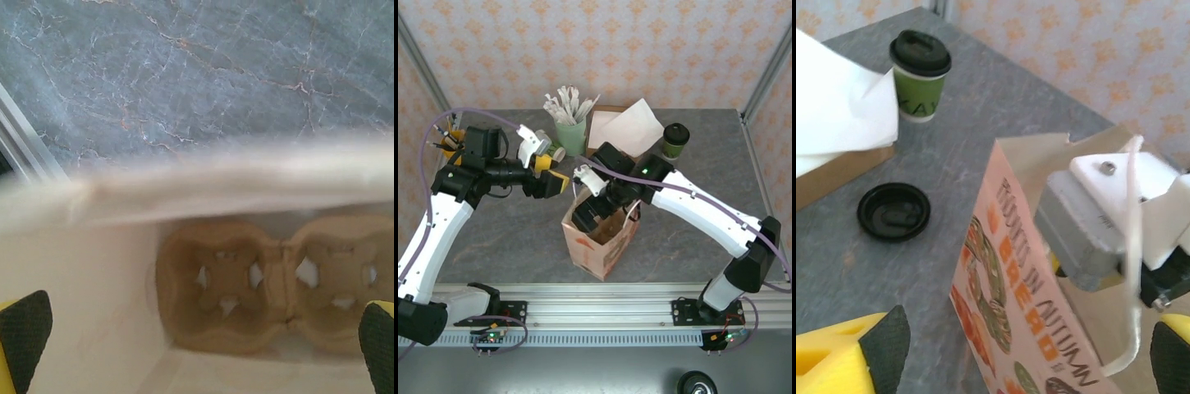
**Question:** Suppose you drive the end effector forward by 50 cm. Would you still come up short of the loose black lid at pixel <893, 209>? True or false?
**Answer:** False

**Question:** The loose black lid at pixel <893, 209> right of the gripper? True or false?
**Answer:** False

